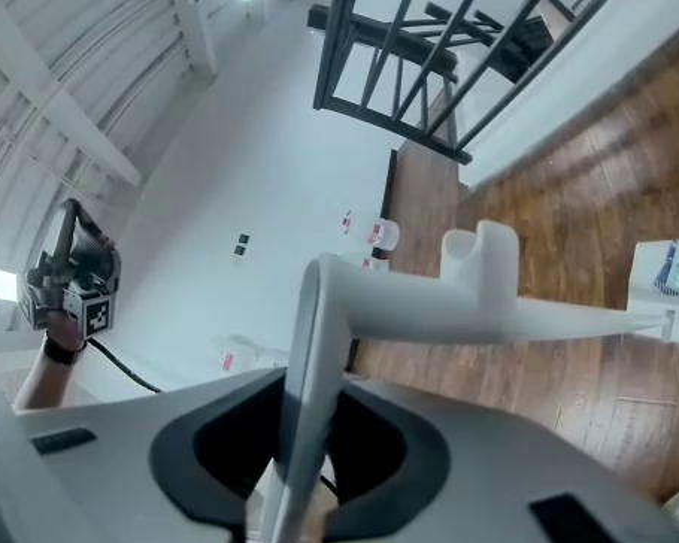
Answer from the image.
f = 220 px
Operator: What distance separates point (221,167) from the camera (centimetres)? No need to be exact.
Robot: 196
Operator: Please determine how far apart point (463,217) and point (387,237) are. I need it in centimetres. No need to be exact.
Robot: 83
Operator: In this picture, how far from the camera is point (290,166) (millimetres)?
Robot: 2154
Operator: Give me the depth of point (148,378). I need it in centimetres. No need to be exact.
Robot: 152
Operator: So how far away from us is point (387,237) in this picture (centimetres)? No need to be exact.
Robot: 196
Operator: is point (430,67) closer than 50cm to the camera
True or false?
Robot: False
